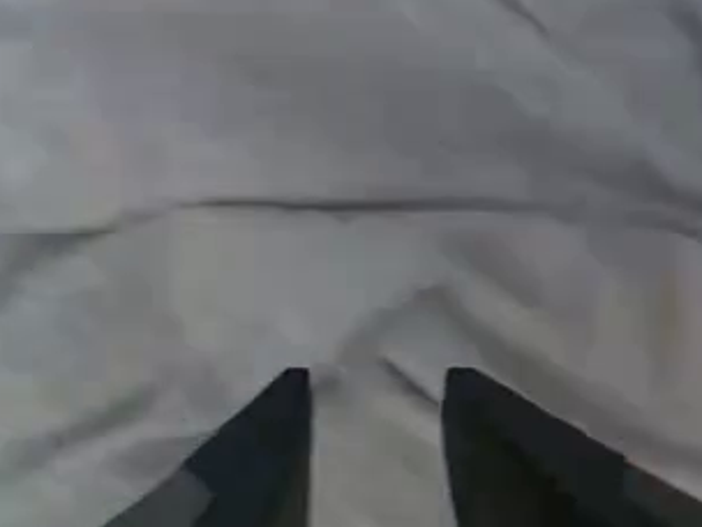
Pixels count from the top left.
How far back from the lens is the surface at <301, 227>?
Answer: About 0.189m from the camera.
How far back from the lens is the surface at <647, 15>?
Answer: About 0.205m from the camera.
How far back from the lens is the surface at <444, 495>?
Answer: About 0.173m from the camera.
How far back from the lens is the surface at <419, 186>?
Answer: About 0.192m from the camera.
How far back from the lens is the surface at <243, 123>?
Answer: About 0.195m from the camera.
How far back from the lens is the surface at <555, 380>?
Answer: About 0.173m from the camera.
